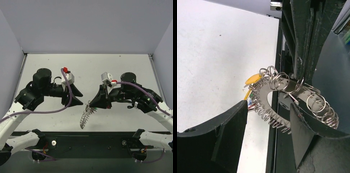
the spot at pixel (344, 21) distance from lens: 688 mm
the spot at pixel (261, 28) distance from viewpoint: 663 mm
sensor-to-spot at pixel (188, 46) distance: 552 mm
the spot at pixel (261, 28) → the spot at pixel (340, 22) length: 413 mm
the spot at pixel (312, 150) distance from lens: 61 mm
